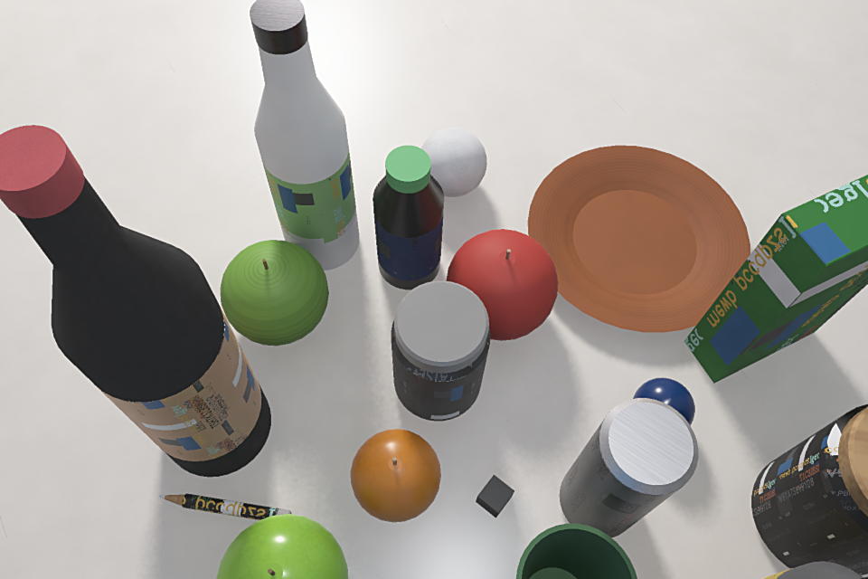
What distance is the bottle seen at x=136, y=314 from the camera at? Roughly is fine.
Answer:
333 millimeters
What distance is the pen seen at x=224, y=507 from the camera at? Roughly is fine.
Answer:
494 millimeters
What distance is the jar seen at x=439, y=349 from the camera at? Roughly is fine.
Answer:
450 millimeters
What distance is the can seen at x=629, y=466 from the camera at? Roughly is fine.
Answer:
387 millimeters
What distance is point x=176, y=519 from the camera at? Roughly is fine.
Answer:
498 millimeters
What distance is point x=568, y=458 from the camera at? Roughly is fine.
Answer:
525 millimeters
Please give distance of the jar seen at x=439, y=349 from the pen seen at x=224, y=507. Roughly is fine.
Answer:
185 millimeters
